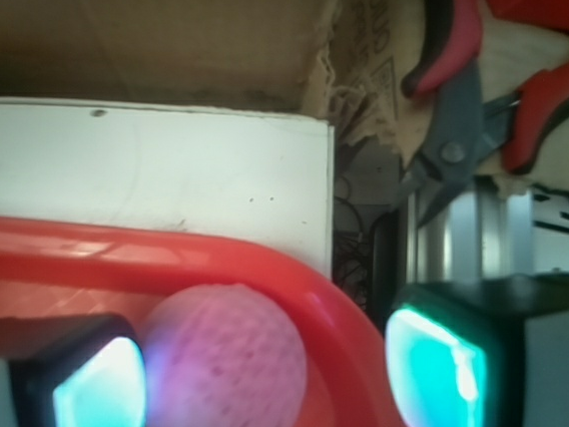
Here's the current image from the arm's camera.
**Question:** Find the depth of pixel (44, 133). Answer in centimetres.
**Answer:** 10.7 centimeters

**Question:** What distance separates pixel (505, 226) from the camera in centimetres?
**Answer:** 9.6 centimeters

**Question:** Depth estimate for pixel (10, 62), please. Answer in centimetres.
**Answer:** 10.6 centimeters

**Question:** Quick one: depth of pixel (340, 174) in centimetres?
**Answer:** 11.6 centimeters

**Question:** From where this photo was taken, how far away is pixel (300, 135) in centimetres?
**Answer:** 11.7 centimeters

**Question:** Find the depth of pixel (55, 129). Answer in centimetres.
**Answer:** 10.8 centimeters

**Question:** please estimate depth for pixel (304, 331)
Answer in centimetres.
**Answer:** 9.0 centimeters

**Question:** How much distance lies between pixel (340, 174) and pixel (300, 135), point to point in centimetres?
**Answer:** 2.0 centimeters

